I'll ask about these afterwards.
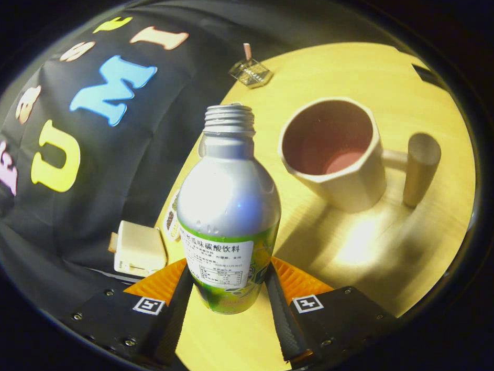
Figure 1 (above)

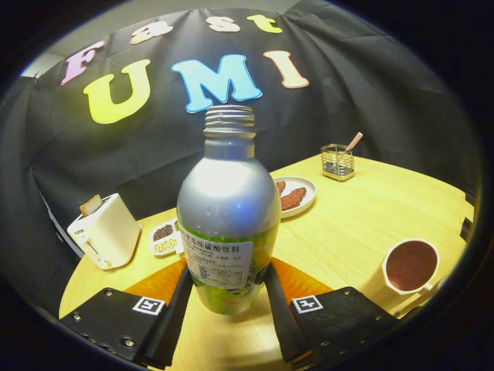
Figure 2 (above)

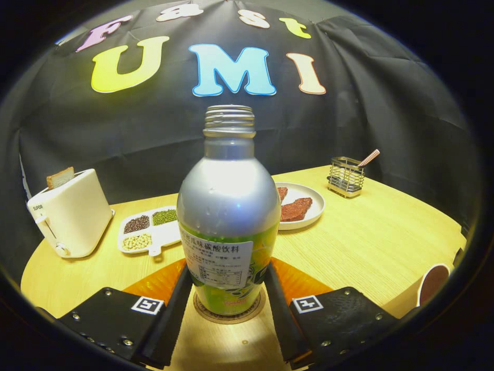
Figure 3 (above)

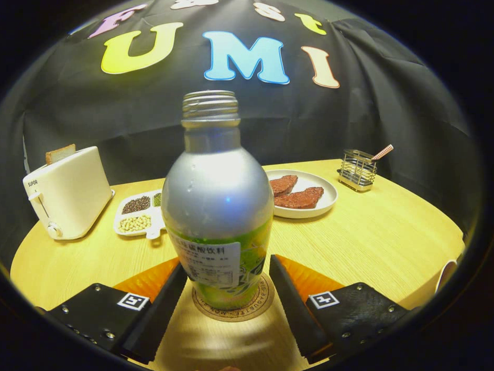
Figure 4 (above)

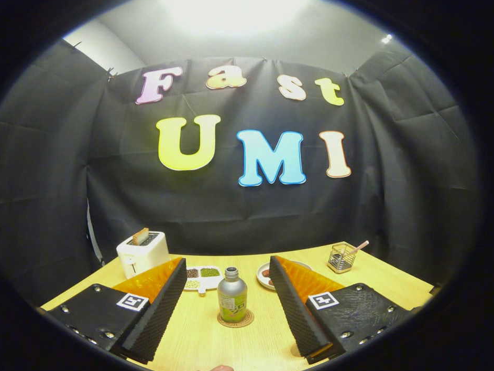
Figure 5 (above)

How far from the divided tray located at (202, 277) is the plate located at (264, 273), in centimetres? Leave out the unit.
20.4
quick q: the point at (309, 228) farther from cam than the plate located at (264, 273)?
Yes.
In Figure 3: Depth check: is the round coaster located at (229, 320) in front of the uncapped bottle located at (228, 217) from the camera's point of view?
No.
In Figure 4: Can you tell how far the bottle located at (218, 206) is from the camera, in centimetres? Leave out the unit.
6.7
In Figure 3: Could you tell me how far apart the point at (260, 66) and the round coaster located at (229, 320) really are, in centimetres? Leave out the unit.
81.9
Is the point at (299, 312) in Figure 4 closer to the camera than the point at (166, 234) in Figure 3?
Yes.
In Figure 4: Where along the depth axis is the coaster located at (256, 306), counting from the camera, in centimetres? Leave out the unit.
12.0
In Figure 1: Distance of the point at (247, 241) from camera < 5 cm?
No.
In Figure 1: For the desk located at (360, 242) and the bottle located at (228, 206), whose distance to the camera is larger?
desk
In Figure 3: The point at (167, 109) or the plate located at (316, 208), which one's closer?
plate located at (316, 208)
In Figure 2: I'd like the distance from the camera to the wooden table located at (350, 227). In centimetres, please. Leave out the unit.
28.4
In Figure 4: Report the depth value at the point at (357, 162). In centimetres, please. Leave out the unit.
42.0
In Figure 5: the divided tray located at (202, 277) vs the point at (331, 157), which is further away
point at (331, 157)
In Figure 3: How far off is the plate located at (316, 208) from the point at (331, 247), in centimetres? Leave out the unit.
12.0
